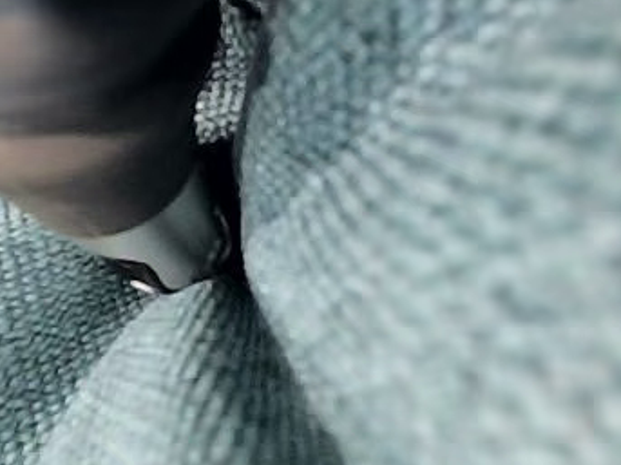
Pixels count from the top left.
Question: Report the depth value at the point at [375, 424]. (in cm)
Answer: 6.9 cm.

Question: What's the camera depth reading for the point at [386, 272] in cm?
Answer: 6.7 cm.

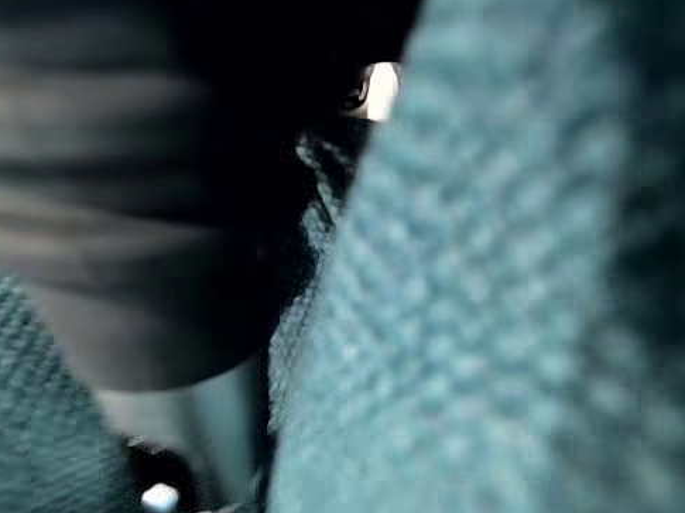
Question: Report the depth value at the point at [382, 486]. (in cm)
Answer: 6.5 cm.

Question: What's the camera depth reading for the point at [497, 325] in cm?
Answer: 6.0 cm.

